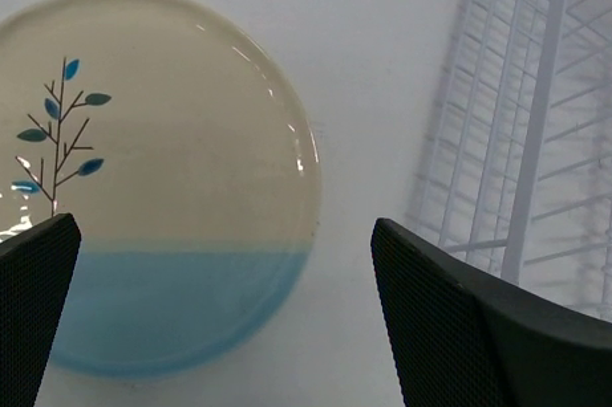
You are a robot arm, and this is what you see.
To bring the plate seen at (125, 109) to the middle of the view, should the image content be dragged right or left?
right
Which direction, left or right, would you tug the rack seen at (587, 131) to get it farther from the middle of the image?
right
